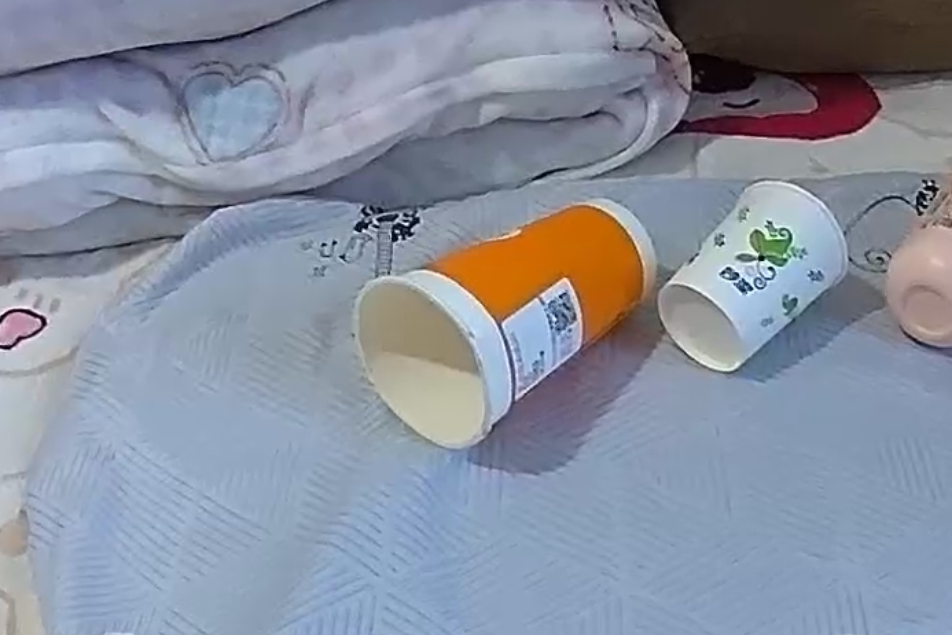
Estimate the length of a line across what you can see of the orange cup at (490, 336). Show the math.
Real size ≈ 14.9 cm
Edges: (370, 381), (656, 275)
Size in the image = √((656 - 370)² + (381 - 275)²) = 305 px
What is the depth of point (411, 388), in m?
0.474
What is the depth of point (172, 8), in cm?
53.1
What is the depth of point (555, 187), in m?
0.599
